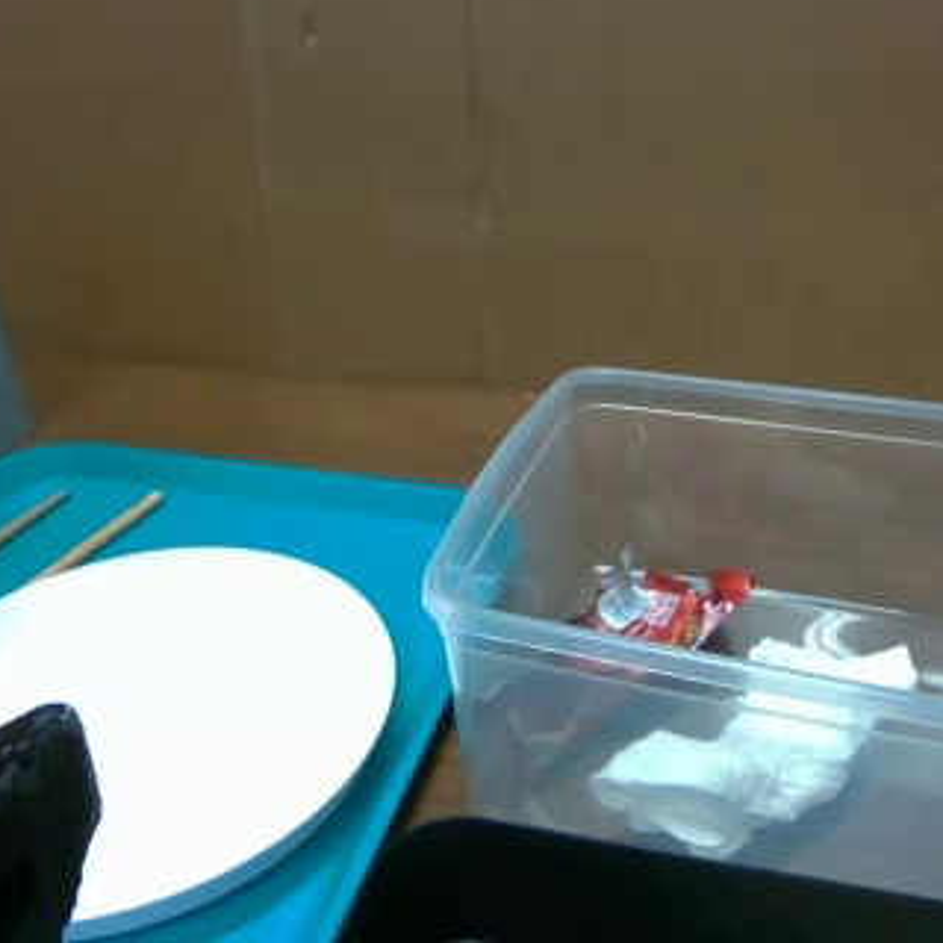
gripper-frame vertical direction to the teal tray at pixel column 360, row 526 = Down.
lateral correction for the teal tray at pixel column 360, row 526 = Left.
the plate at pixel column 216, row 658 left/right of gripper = Left.
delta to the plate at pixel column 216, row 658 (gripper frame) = 13.2 cm to the left, 17.6 cm down, 23.0 cm forward.
